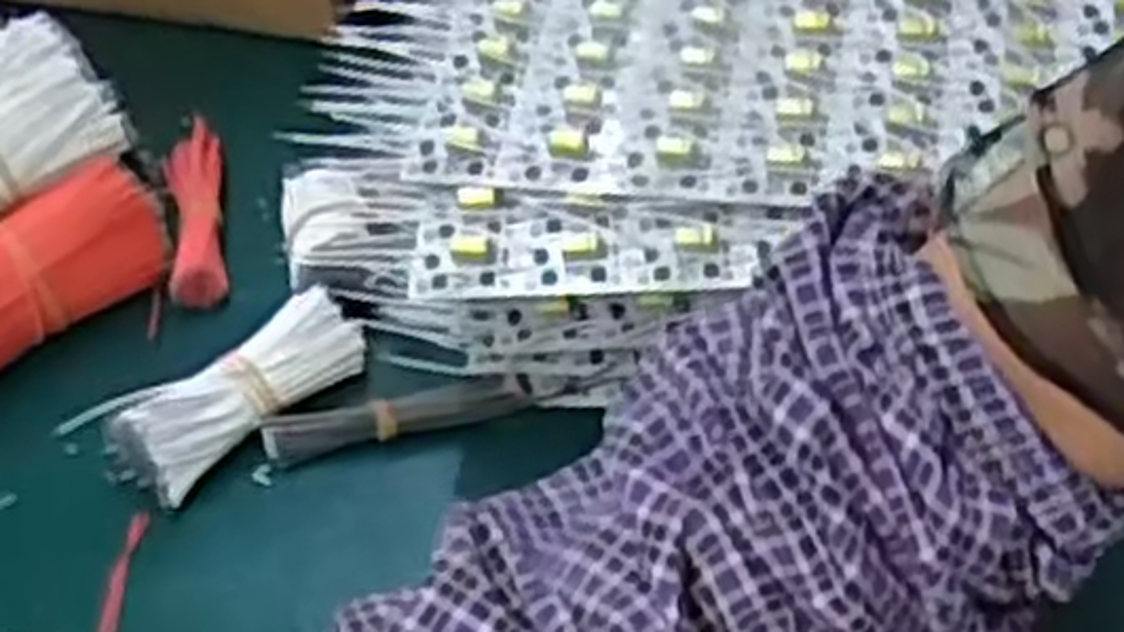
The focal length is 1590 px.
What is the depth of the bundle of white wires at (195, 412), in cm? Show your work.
Edge pixels: (115, 471), (364, 331)
Physical size: about 9.7 cm
Apparent size = sqrt((364 - 115)^2 + (471 - 331)^2) = 286 px
Distance from the camera = focal length * physical size / apparent size = 1590 * 9.7 / 286 = 53.9 cm
